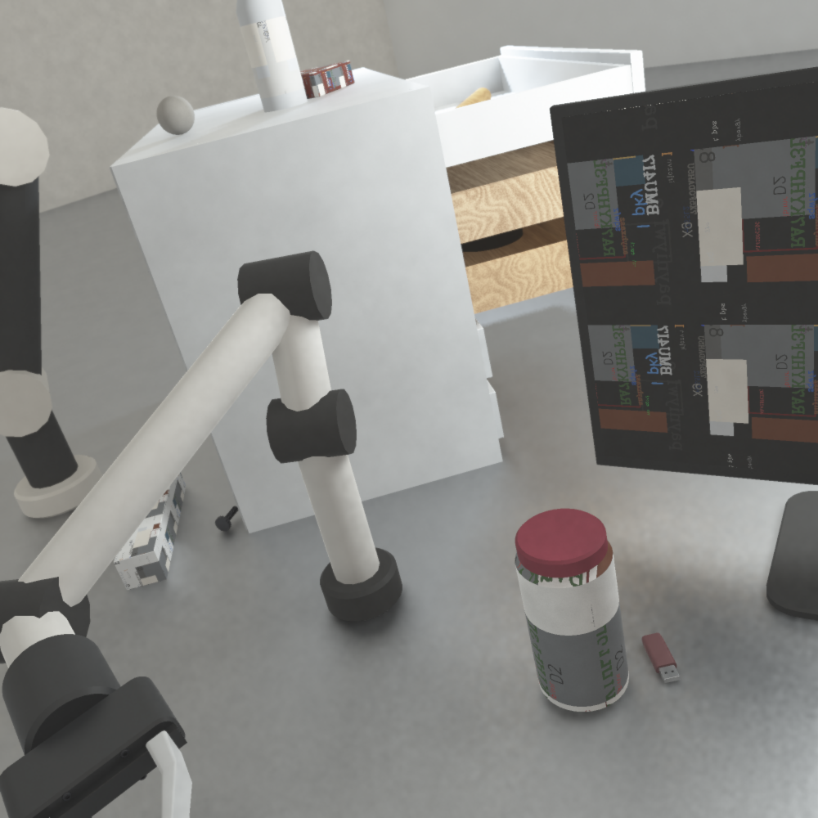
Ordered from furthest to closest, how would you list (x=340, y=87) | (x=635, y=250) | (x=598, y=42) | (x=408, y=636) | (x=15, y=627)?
(x=598, y=42) > (x=340, y=87) > (x=408, y=636) > (x=635, y=250) > (x=15, y=627)

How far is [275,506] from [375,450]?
133mm

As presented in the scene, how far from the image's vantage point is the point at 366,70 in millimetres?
1176

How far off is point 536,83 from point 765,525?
2.193 feet

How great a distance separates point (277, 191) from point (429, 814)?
0.560 m

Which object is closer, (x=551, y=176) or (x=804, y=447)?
(x=804, y=447)

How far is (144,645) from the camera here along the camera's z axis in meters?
0.798

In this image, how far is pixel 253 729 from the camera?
0.670 metres

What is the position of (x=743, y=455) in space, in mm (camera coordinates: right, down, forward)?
(286, 39, 689)

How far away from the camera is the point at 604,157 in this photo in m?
0.621

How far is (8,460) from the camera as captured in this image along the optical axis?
1.282 m

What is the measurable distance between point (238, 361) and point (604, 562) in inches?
12.49

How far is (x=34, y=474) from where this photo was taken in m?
1.073

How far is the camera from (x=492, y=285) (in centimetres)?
89.0

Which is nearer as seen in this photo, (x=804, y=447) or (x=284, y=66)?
(x=804, y=447)

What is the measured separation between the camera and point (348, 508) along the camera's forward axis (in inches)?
28.43

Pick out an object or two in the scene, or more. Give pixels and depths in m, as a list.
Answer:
- jar (572, 609): 0.561 m
- ball (175, 114): 0.874 m

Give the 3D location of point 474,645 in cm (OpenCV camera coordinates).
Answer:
(5.6, 20.5, 70.0)
